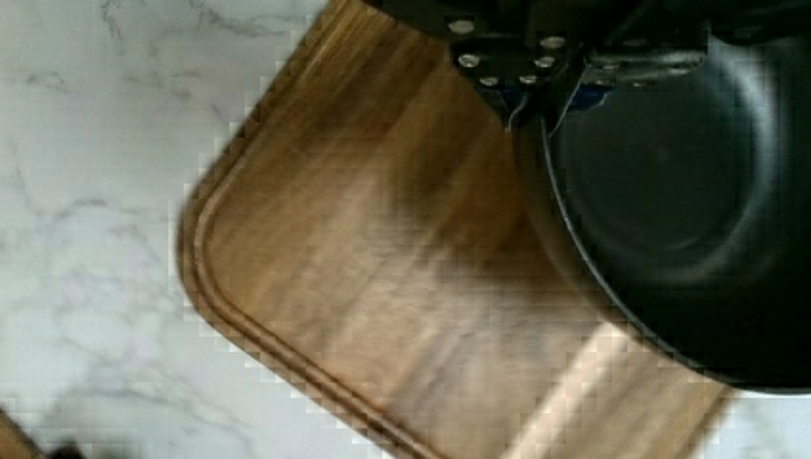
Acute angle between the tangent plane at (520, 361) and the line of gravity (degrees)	90
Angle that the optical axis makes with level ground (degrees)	85
